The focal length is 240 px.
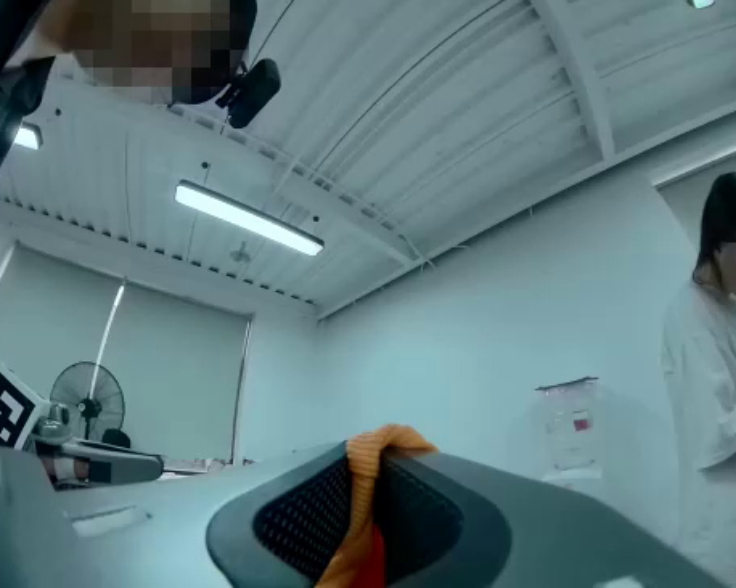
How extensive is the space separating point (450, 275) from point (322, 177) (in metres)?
1.357

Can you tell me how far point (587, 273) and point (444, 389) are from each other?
1.357 meters

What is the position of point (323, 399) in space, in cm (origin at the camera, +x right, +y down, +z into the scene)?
(-60.8, 141.6, 306.3)

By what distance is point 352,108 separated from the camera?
1.305m

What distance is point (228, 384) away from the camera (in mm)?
2611

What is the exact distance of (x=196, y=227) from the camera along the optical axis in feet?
6.904

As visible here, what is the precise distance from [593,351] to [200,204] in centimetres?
264.2

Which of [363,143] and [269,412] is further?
[269,412]

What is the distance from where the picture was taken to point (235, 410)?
99.98 inches

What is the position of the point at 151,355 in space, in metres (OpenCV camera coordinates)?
(-2.447, 0.620, 2.159)

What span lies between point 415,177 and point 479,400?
5.659ft

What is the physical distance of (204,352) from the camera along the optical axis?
2570 millimetres

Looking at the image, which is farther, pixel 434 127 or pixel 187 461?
pixel 187 461

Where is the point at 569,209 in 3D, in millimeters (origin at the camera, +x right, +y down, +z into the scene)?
(1487, -675, 1482)

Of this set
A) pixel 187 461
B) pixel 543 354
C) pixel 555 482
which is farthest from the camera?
pixel 187 461

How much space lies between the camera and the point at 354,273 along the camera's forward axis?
2869 millimetres

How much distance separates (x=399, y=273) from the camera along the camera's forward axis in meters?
2.498

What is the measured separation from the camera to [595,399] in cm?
86.3

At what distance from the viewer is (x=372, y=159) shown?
163.2 centimetres

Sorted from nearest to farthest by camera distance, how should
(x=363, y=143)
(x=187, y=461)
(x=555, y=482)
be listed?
(x=555, y=482) < (x=363, y=143) < (x=187, y=461)

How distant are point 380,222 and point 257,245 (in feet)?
4.127

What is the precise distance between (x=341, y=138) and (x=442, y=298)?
59.28 inches
